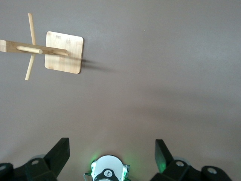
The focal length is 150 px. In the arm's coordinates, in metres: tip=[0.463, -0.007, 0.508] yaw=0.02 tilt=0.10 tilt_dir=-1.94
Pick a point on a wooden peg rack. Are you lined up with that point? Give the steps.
Wooden peg rack: at (45, 51)
Where the gripper would land: (123, 85)
Offset right in the image ≈ -0.243 m
Offset up in the image ≈ 0.140 m
Image right, in the arm's axes = (cos(yaw), sin(yaw)) = (cos(0.02), sin(0.02)) = (1.000, 0.020)
Image up, in the arm's axes = (-sin(yaw), cos(yaw)) = (-0.020, 1.000)
Move = offset right · image right + offset up · image up = -0.243 · (1.000, 0.020) + 0.140 · (-0.020, 1.000) = (-0.246, 0.135) m
Target = tip + move = (0.463, -0.007) + (-0.246, 0.135) = (0.217, 0.128) m
Length of the move = √((-0.246)² + 0.135²) = 0.281 m
Lined up (within 0.02 m)? 0.281 ≥ 0.02, so no
